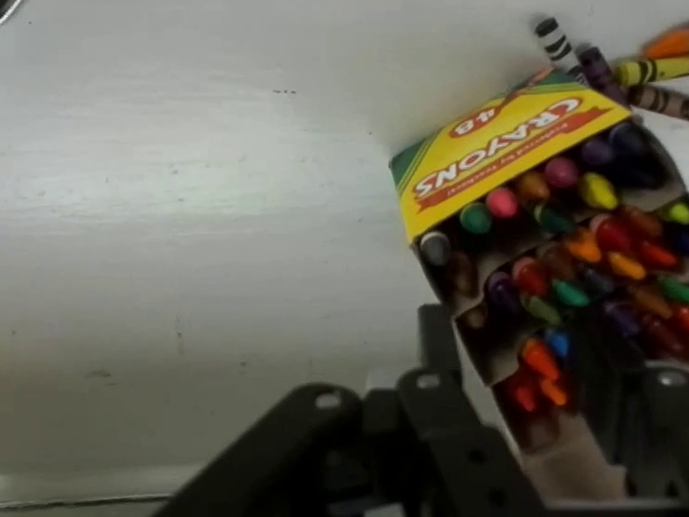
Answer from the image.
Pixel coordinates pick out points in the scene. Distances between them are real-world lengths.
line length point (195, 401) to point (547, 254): 20 centimetres
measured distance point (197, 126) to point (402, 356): 14 centimetres
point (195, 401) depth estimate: 32 centimetres
